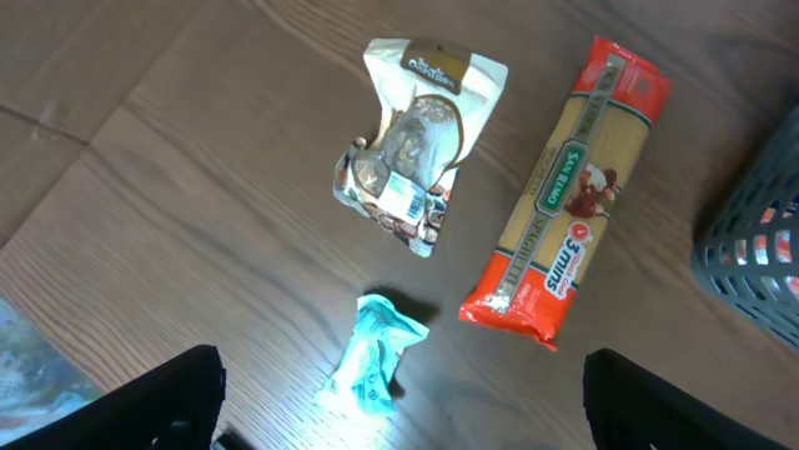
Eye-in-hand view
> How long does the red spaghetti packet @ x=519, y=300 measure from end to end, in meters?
I make the red spaghetti packet @ x=519, y=300 about 0.303 meters.
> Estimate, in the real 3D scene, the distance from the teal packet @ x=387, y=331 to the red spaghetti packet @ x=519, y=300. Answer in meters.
Roughly 0.128 meters.
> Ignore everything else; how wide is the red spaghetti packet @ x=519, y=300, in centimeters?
Maybe 8.3 centimeters.
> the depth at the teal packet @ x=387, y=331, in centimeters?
37.4 centimeters, roughly.
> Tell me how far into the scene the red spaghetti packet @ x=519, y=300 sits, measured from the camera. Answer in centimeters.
About 38.2 centimeters.
